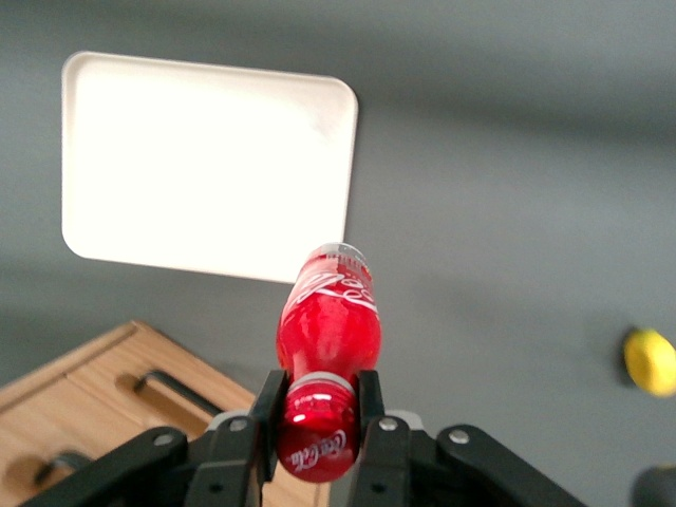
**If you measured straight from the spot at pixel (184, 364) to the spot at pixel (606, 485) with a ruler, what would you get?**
Approximately 642 mm.

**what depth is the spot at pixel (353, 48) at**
Its depth is about 513 mm.

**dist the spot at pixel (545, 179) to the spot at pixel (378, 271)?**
My estimate is 251 mm.

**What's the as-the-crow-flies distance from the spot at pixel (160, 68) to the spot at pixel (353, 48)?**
About 251 mm apart.

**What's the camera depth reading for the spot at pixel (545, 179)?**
Roughly 532 mm from the viewpoint.

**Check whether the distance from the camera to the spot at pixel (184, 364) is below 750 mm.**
Yes

